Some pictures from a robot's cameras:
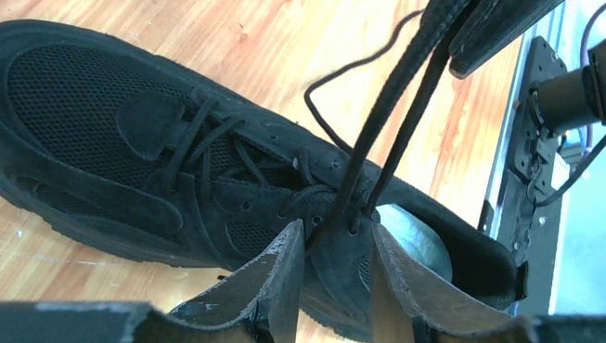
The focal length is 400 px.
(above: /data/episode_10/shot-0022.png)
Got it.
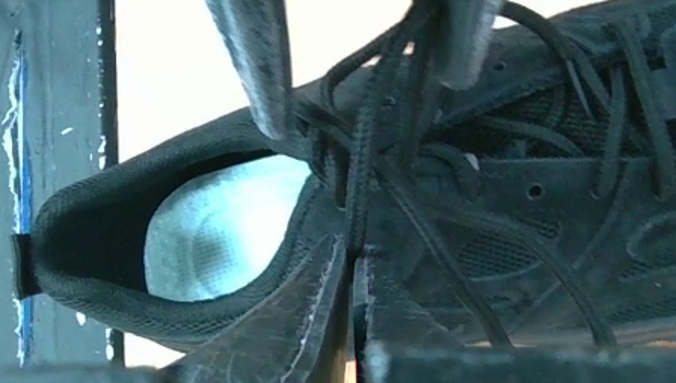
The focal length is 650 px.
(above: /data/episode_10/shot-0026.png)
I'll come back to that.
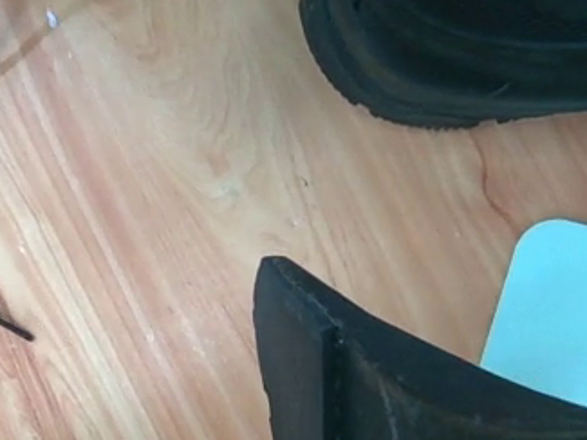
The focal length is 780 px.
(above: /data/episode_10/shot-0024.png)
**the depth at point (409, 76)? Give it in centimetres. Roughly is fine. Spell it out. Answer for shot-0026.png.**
fifteen centimetres

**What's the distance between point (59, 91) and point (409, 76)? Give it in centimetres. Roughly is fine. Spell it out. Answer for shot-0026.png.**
twenty-nine centimetres

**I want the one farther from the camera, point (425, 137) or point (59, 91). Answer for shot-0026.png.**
point (59, 91)

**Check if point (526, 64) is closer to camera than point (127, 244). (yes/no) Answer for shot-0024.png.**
yes

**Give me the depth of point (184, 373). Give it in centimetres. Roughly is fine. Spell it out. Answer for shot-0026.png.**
eight centimetres

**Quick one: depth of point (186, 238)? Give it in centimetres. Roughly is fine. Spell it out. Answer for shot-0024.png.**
twenty-nine centimetres

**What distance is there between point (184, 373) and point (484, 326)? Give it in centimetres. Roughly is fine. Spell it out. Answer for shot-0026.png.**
thirteen centimetres

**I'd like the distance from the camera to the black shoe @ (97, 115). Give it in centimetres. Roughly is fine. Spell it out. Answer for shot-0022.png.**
sixteen centimetres

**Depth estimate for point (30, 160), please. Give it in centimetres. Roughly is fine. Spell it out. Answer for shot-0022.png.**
sixteen centimetres

